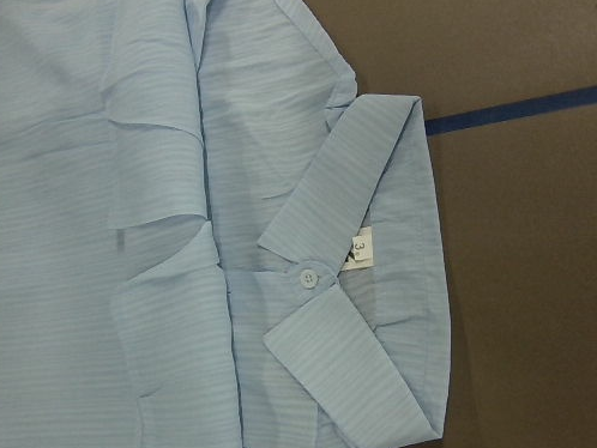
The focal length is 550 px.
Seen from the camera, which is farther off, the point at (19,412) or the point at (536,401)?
The point at (19,412).
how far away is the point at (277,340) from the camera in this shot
~354 millimetres.
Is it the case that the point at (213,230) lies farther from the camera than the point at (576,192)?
Yes.
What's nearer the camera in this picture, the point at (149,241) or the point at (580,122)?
The point at (580,122).
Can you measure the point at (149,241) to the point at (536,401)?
~274 millimetres.
